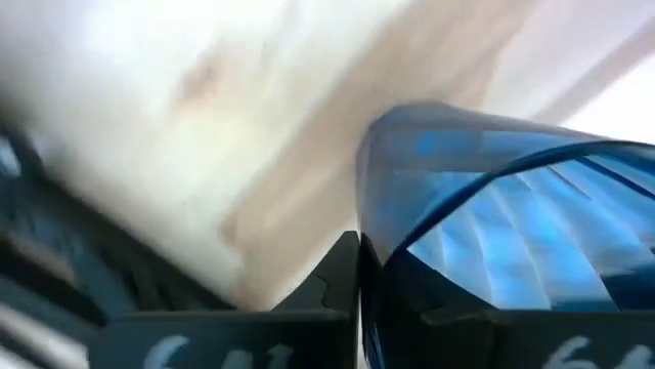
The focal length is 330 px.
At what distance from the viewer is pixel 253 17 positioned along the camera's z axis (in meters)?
0.15

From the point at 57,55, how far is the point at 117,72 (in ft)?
0.08

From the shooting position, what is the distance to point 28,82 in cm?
15.6

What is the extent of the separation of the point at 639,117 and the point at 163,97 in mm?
262

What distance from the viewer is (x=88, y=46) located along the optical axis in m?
0.15

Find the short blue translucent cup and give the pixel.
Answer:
(512,206)

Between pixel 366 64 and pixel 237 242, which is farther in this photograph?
pixel 237 242

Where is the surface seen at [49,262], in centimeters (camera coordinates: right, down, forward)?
(-15.5, 4.1, 18.0)

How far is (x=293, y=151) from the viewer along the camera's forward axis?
0.18 m

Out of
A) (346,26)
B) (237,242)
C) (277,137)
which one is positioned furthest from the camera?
(237,242)

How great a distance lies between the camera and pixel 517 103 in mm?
180

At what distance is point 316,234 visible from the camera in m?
0.21

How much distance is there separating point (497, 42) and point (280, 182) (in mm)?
135

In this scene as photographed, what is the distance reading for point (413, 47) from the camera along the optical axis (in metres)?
0.16

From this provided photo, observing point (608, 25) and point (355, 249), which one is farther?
point (608, 25)

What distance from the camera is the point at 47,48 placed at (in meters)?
0.15

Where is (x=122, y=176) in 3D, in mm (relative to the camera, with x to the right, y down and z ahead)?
(-114, -6, 179)

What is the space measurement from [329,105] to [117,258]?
14.1cm
